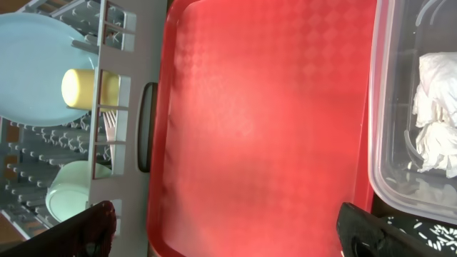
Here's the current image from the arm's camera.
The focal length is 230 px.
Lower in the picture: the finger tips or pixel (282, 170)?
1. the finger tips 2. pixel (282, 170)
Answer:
1. the finger tips
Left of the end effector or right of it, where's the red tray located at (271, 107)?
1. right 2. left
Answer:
1. right
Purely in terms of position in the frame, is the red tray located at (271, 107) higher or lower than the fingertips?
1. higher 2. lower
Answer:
1. higher
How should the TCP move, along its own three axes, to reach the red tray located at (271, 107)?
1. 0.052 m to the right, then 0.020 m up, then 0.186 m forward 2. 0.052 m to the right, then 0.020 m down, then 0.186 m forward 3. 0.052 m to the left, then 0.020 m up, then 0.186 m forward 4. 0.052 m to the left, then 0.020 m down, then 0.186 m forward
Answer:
2. 0.052 m to the right, then 0.020 m down, then 0.186 m forward
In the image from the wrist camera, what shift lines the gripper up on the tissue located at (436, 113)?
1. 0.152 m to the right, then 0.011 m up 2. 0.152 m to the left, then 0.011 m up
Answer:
1. 0.152 m to the right, then 0.011 m up
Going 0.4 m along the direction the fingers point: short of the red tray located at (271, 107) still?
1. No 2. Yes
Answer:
1. No
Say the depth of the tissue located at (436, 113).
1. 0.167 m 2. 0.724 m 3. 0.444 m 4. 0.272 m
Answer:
1. 0.167 m
